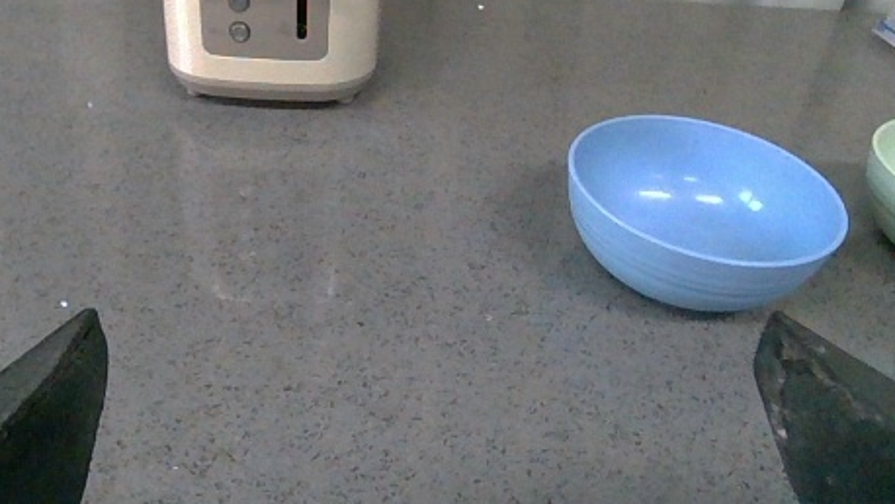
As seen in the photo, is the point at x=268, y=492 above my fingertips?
No.

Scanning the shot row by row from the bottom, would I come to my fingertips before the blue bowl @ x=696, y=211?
Yes.

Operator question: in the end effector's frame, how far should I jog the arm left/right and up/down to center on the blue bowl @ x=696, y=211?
Right 18.7cm / down 16.8cm.

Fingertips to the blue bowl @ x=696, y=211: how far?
38.5cm.

